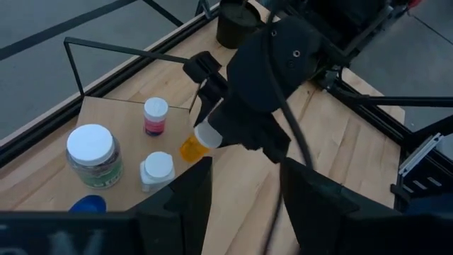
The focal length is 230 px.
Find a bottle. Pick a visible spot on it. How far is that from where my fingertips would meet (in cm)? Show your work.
Where the fingertips would meet: at (249, 169), depth: about 11.0 cm
Bottle: at (156, 166), depth: about 32.3 cm
Ahead = object depth - fingertip depth = 32.3 - 11.0 = 21.3 cm
Right of the fingertips: about -11.1 cm
Down from the fingertips: about 3.4 cm
Total distance = sqrt(ahead^2 + right^2 + down^2) = sqrt(21.3^2 + (-11.1)^2 + 3.4^2) = 24.3 cm
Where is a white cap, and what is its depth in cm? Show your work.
Pixel: (90, 144)
Edge pixels: (81, 126), (100, 163)
Span in pixels = sqrt((100 - 81)^2 + (163 - 126)^2) = 42 px
True span: about 5.2 cm
Depth = focal length * true span / span in pixels = 230 * 5.2 / 42 = 28.5 cm
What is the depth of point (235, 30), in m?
0.62
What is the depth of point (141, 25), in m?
1.78
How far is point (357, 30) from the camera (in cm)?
21.4
